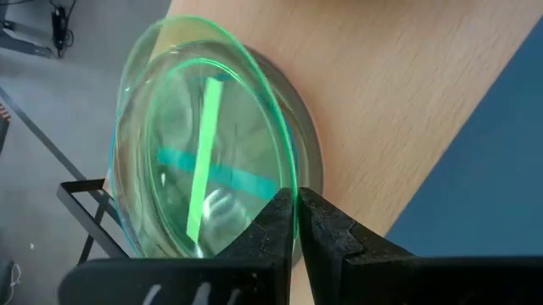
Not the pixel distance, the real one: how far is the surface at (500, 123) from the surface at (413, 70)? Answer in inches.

~4.9 inches

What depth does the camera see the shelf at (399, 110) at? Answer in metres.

~0.135 metres

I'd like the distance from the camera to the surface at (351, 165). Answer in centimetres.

~14.5 centimetres

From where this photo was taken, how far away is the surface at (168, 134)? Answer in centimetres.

~17.0 centimetres

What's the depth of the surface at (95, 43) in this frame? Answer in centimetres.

~172.8 centimetres

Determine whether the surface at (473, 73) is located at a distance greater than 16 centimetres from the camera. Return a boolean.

false

